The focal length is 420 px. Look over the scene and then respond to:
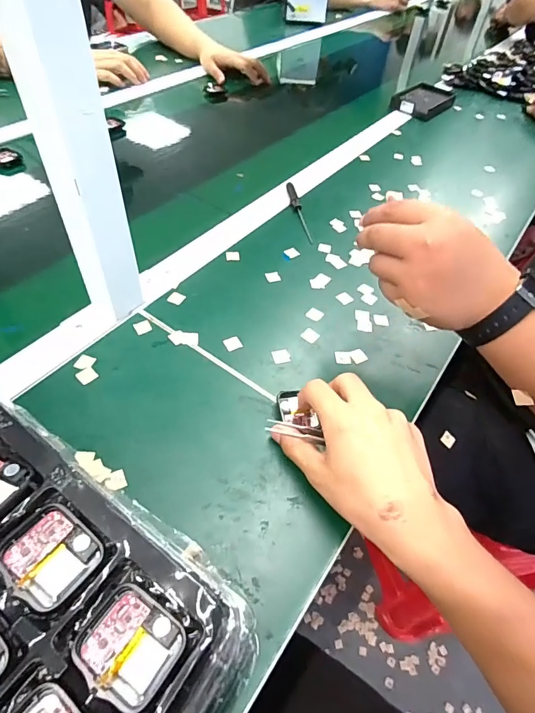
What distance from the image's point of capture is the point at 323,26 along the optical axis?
1.278 m

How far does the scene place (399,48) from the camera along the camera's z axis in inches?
69.78

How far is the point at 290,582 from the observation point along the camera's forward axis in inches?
11.72

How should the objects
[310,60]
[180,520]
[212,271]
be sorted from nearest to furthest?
[180,520] → [212,271] → [310,60]

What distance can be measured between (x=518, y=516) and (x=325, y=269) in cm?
38.1

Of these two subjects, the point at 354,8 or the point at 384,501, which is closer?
the point at 384,501

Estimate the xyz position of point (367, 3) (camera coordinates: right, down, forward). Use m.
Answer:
(0.341, -1.204, 1.417)

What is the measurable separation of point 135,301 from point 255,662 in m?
0.336

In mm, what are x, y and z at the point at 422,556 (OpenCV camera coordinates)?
(102, 131, 273)

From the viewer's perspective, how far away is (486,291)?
1.096 feet

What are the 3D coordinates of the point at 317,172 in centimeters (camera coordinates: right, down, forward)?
(8.0, -29.2, 66.0)

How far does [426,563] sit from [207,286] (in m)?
0.346

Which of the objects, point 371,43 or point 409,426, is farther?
point 371,43

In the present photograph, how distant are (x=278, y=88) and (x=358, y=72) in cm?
33.6

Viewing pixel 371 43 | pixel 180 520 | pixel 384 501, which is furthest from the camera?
pixel 371 43

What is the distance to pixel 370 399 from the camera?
0.326 m

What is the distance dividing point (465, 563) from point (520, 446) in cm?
28.2

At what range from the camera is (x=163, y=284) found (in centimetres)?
47.8

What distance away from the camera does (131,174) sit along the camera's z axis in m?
1.207

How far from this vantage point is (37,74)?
0.881ft

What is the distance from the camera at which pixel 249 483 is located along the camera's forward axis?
1.124ft

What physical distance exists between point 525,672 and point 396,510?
0.134 m

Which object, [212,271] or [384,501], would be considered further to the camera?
[212,271]
